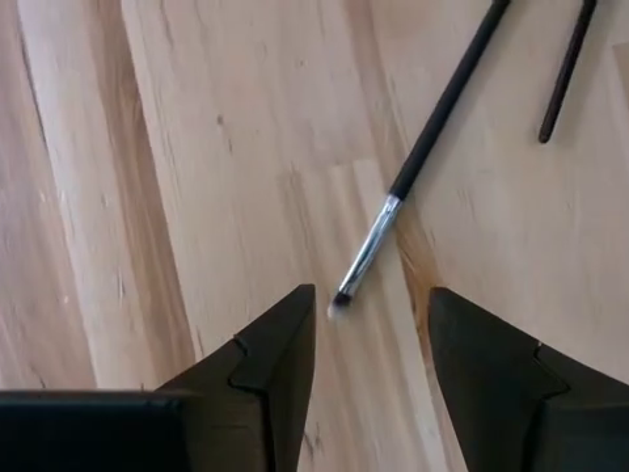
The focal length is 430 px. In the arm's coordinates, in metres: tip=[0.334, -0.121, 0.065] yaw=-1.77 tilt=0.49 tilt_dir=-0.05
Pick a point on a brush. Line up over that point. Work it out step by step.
Brush: pixel (414, 163)
Where the gripper would land: (372, 307)
Offset right in the image ≈ 0.017 m
Offset up in the image ≈ 0.053 m
Image right, in the arm's axes = (cos(yaw), sin(yaw)) = (cos(-1.77), sin(-1.77)) = (-0.198, -0.980)
Image up, in the arm's axes = (-sin(yaw), cos(yaw)) = (0.980, -0.198)
Move = offset right × image right + offset up × image up = 0.017 × (-0.198, -0.980) + 0.053 × (0.980, -0.198) = (0.049, -0.027) m
Target = tip + move = (0.334, -0.121) + (0.049, -0.027) = (0.383, -0.148) m
Distance to move = √(0.049² + (-0.027)²) = 0.056 m
Lined up already (within 0.02 m)? 0.056 ≥ 0.02, so no
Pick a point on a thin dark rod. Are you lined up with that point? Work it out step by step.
Thin dark rod: pixel (586, 20)
Where the gripper would land: (372, 307)
Offset right in the image ≈ 0.081 m
Offset up in the image ≈ 0.105 m
Image right, in the arm's axes = (cos(yaw), sin(yaw)) = (cos(-1.77), sin(-1.77)) = (-0.198, -0.980)
Image up, in the arm's axes = (-sin(yaw), cos(yaw)) = (0.980, -0.198)
Move = offset right × image right + offset up × image up = 0.081 × (-0.198, -0.980) + 0.105 × (0.980, -0.198) = (0.087, -0.100) m
Target = tip + move = (0.334, -0.121) + (0.087, -0.100) = (0.421, -0.221) m
Distance to move = √(0.087² + (-0.100)²) = 0.133 m
Lined up (within 0.02 m)? 0.133 ≥ 0.02, so no
